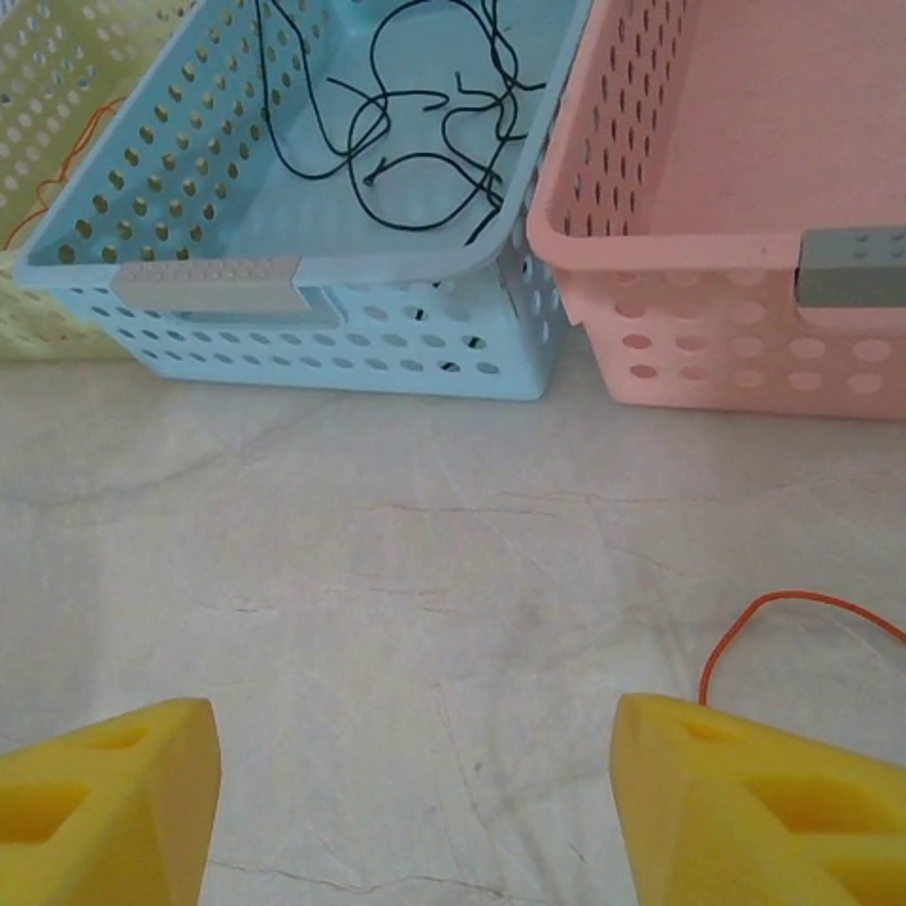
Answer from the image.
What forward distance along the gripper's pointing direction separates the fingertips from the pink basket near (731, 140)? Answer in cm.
24.9
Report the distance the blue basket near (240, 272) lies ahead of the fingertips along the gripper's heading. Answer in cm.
16.4
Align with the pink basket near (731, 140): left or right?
right
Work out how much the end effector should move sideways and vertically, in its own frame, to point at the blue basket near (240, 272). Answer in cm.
5.2 to the left, 2.2 up
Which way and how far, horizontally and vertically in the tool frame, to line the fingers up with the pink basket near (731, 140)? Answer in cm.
12.8 to the right, 5.6 up
